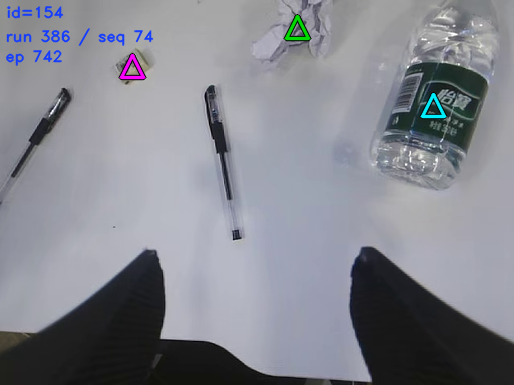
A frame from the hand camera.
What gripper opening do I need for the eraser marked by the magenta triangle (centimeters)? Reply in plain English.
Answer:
Roughly 3 cm.
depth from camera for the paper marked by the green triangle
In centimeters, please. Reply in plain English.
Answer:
Looks like 34 cm.
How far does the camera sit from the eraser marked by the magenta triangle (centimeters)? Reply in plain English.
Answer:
The eraser marked by the magenta triangle sits about 41 cm away.
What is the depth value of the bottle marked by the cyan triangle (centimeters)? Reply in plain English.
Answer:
That's 28 cm.
